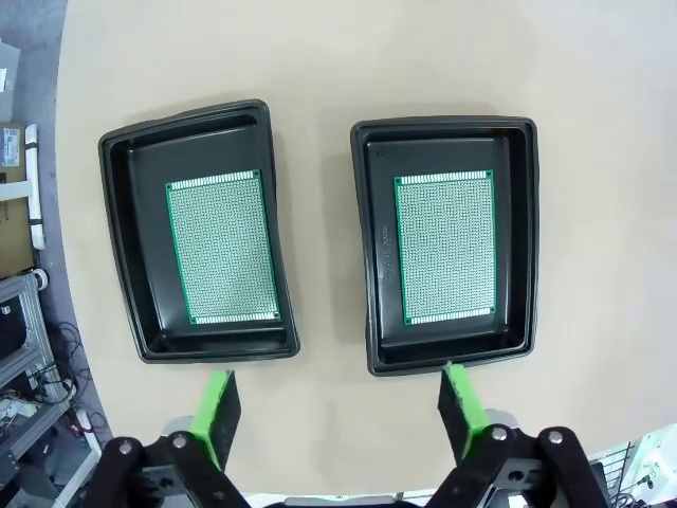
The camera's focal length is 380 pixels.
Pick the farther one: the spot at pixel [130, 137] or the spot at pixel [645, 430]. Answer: the spot at pixel [645, 430]
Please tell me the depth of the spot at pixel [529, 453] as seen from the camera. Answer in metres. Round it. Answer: 0.09 metres
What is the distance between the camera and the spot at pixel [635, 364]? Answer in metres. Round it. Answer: 0.33 metres
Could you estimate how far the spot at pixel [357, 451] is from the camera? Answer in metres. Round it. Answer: 0.34 metres
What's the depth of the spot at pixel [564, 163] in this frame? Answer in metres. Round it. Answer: 0.28 metres
